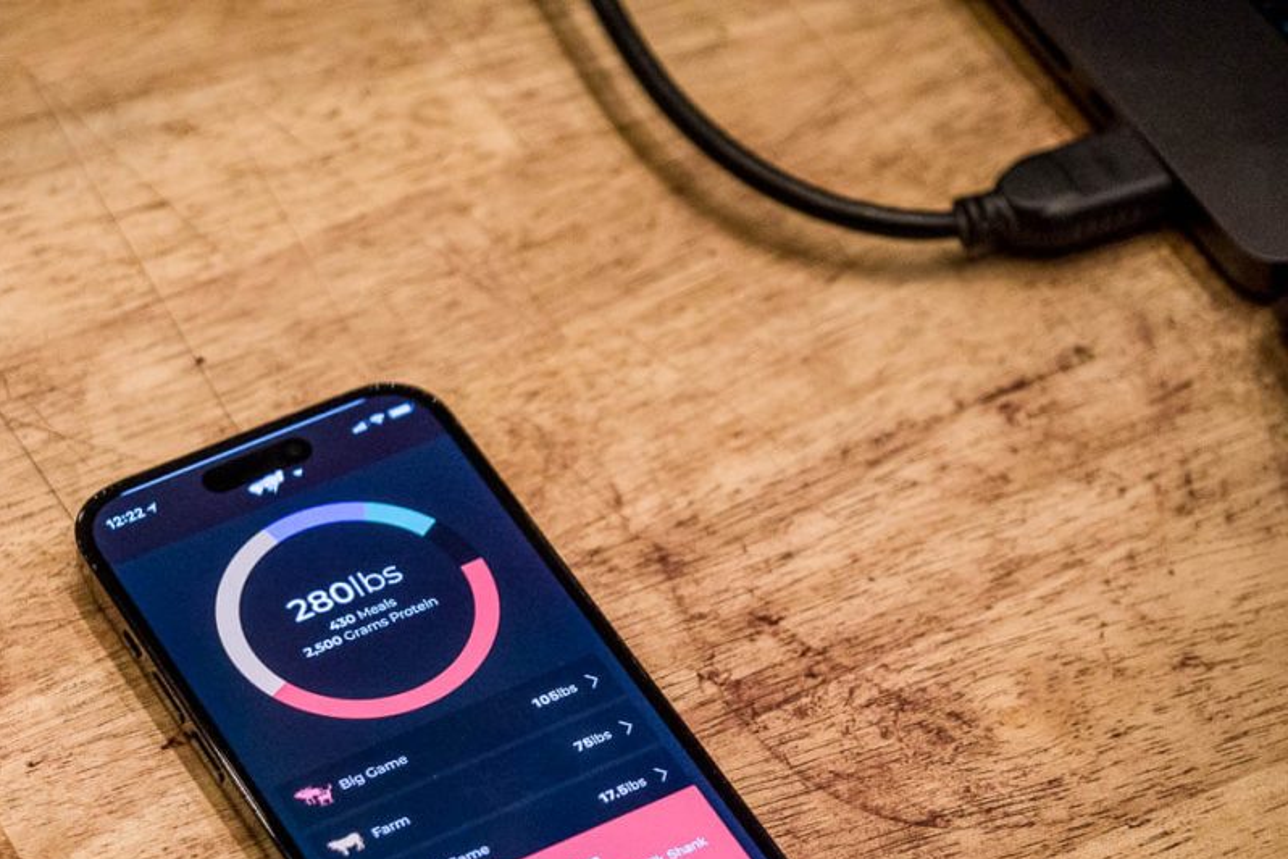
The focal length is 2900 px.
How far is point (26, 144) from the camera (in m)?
0.600
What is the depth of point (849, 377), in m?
0.583
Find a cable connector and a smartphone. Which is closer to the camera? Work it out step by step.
Cable connector: pixel (1069, 197), depth: about 59.2 cm
Smartphone: pixel (454, 754), depth: about 52.0 cm
Comparison: 52.0 < 59.2
Answer: smartphone
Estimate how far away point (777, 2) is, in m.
0.638
